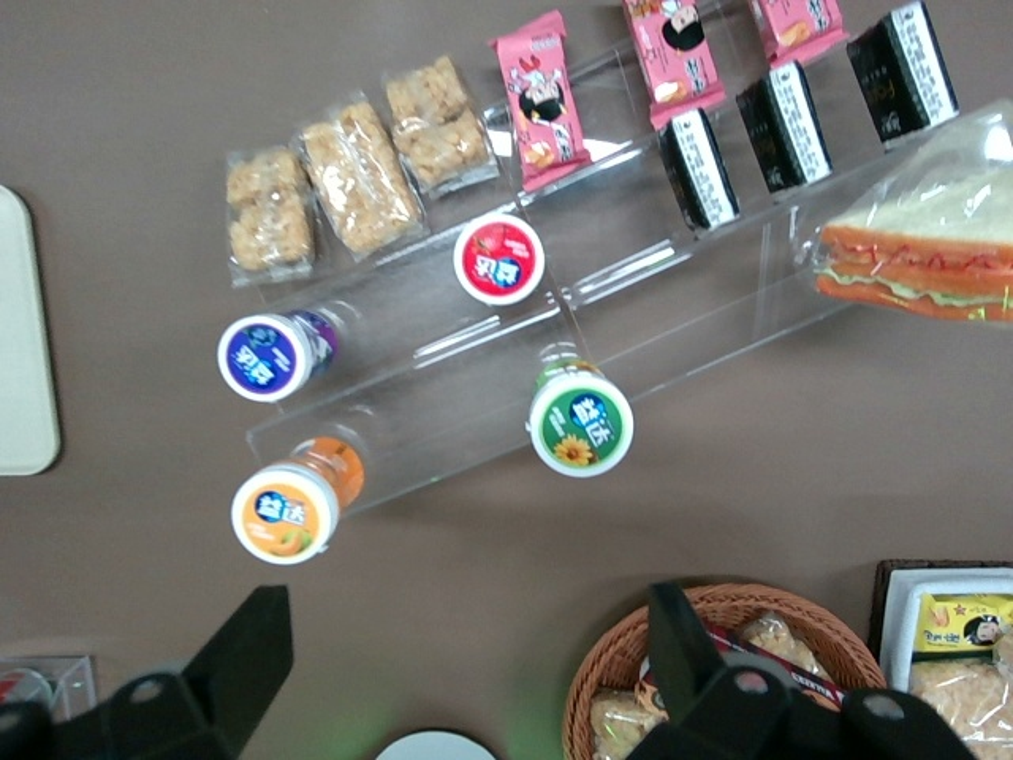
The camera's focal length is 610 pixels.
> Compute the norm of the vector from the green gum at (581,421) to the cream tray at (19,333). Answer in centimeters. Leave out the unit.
54
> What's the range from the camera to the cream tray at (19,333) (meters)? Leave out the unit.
0.55
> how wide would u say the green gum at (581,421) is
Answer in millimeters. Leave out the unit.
59
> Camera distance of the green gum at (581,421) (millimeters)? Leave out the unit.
322
